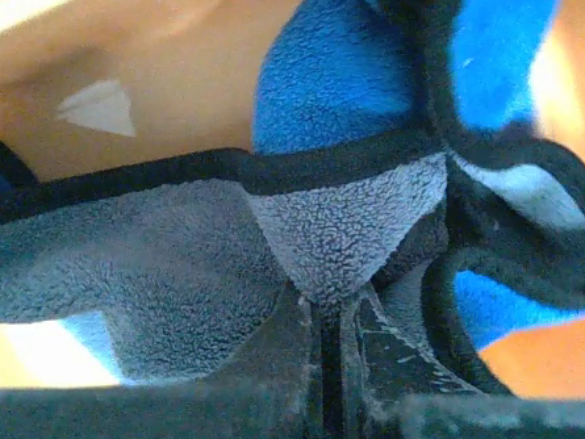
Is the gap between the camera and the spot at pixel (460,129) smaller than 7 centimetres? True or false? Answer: false
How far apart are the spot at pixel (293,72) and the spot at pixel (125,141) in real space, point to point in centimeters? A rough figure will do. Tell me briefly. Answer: Around 8 centimetres.
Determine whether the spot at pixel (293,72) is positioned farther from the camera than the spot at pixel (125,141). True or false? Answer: false
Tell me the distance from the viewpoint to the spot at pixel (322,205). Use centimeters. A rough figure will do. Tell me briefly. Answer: 12 centimetres or so.
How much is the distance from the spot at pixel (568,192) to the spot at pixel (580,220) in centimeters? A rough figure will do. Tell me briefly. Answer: Roughly 1 centimetre in a straight line.
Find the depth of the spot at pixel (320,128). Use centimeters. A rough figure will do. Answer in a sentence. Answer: The camera is 12 centimetres from the spot at pixel (320,128).
